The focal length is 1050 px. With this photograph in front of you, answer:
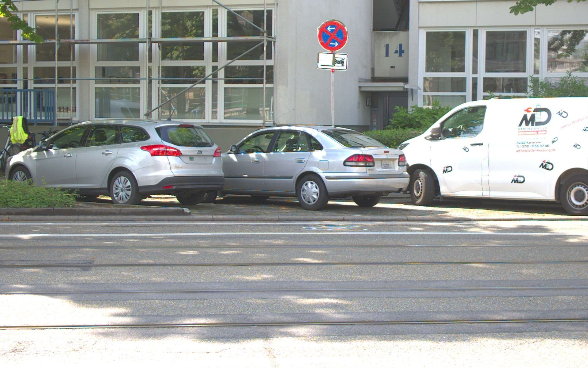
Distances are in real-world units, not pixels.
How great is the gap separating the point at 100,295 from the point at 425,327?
2831 millimetres

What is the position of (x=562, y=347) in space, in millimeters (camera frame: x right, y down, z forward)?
(1832, 1128, 7116)

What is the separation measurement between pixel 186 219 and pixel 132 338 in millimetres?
8633

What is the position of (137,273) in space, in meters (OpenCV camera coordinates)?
(-1.47, 0.88, 9.98)

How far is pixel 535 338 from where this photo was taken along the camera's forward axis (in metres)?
7.33

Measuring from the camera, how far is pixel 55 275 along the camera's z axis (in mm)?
9852

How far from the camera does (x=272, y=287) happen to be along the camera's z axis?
9300 mm

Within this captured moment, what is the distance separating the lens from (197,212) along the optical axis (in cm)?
1604

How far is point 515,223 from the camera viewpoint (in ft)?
52.5

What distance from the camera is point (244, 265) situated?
10684 millimetres

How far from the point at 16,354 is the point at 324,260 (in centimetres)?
487

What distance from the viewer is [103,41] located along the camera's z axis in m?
26.5

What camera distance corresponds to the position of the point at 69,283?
9.40 m

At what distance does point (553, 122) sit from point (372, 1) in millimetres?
15290

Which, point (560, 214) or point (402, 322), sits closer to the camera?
point (402, 322)

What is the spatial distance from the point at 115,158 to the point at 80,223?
225 cm

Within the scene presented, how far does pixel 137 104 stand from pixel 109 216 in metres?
11.9

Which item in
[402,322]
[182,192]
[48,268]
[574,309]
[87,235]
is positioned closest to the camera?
[402,322]

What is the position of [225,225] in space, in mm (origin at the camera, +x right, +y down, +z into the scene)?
(-960, 645, 15078)

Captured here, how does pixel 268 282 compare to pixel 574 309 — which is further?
pixel 268 282

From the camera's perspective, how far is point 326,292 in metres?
9.15

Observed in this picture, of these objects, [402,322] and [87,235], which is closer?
[402,322]

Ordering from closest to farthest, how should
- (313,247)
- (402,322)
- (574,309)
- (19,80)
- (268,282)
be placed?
(402,322), (574,309), (268,282), (313,247), (19,80)
